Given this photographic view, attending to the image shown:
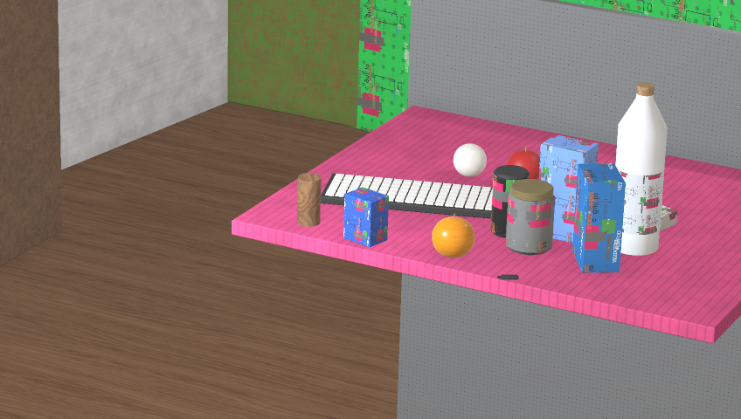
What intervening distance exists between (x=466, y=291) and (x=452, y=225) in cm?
89.9

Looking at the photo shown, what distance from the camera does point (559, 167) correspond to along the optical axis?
15.002ft

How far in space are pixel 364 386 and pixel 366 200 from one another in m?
1.55

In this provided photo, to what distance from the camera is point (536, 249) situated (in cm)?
454.3

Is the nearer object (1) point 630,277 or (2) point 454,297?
(1) point 630,277

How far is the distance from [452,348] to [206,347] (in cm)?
95.6

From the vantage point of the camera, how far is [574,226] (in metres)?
4.54

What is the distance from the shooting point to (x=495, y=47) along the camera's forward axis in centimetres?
515.9

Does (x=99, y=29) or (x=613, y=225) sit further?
(x=99, y=29)

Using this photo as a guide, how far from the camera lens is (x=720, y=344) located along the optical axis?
513.8cm

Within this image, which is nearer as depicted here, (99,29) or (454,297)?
(454,297)

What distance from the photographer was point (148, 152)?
7.46m

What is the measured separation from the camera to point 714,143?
196.83 inches

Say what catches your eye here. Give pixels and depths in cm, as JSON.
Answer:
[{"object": "box", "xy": [365, 216], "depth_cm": 455.0}]

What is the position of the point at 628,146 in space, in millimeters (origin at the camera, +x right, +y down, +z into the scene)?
(461, -113, 4496)

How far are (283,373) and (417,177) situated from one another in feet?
4.27

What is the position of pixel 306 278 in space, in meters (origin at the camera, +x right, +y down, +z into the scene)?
(-0.169, 0.182, 6.617)

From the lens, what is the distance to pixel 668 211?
15.391ft
